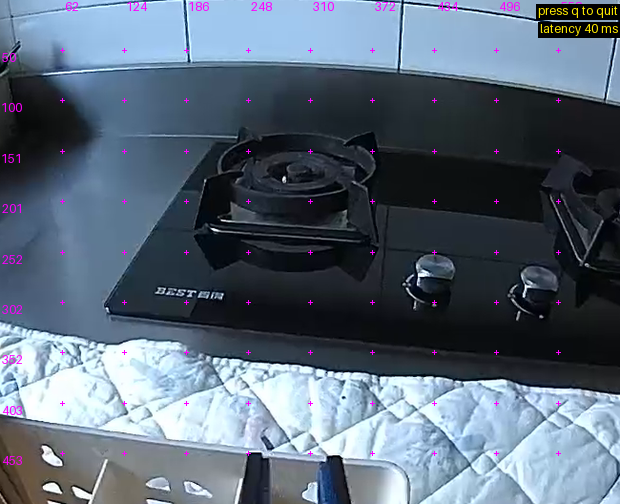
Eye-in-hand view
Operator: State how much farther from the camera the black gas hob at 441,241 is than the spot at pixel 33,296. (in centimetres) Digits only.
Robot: 9.3
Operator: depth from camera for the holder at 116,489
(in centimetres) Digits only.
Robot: 23.6
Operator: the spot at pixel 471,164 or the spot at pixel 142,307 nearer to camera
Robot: spot at pixel 142,307
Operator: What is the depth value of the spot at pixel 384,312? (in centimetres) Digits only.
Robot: 56.1
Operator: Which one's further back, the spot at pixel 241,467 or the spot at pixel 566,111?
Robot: spot at pixel 566,111
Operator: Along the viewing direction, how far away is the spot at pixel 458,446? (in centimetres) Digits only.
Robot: 39.5
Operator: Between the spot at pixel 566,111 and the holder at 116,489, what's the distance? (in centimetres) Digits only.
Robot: 82.0
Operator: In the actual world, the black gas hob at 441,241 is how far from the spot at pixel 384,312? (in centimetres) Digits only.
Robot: 15.5
